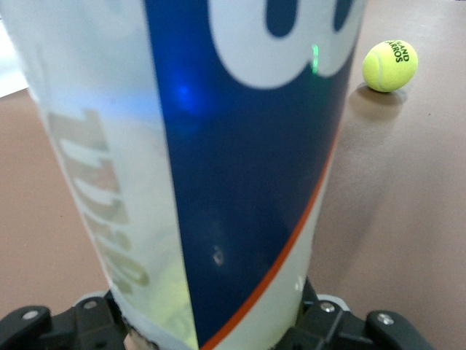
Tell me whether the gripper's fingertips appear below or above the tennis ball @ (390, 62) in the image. below
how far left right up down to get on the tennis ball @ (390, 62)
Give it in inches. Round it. right 8 / up 8
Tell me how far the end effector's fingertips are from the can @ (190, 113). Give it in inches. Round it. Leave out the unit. 5
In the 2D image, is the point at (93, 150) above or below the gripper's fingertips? above
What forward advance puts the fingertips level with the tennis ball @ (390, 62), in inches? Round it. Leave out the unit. 9
